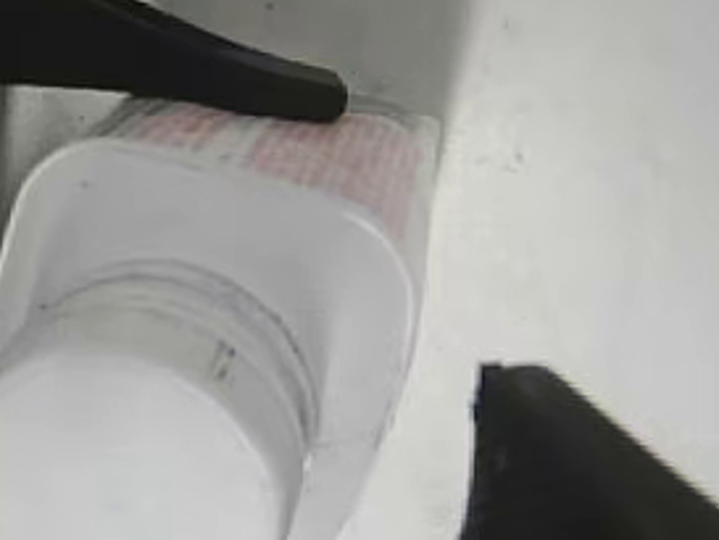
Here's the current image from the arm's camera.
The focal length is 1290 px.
Tell me the distance from the viewpoint to the spot at pixel (709, 367). I need it in centimetres. Answer in JSON.
=> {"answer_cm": 26.1}
Tell me the distance from the viewpoint to the cap at (114, 493). I need it in centimetres. Answer in JSON.
=> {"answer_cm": 14.2}
Tell me the distance from the viewpoint to the spot at pixel (185, 514). I need it in centimetres. Answer in JSON.
=> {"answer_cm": 14.2}
Tell me the distance from the viewpoint to the spot at pixel (188, 499). I need it in centimetres. Answer in JSON.
=> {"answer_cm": 14.2}
Tell me the distance from the viewpoint to the spot at pixel (177, 493). I need it in centimetres. Answer in JSON.
=> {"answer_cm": 14.2}
